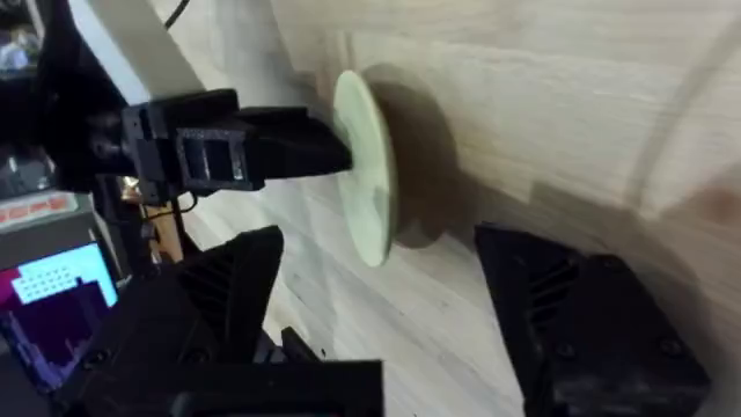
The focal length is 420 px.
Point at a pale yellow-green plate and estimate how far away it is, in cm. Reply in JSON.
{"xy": [368, 191], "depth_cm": 24.9}
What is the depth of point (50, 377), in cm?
176.9
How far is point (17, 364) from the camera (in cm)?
167.9
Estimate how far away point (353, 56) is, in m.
0.263
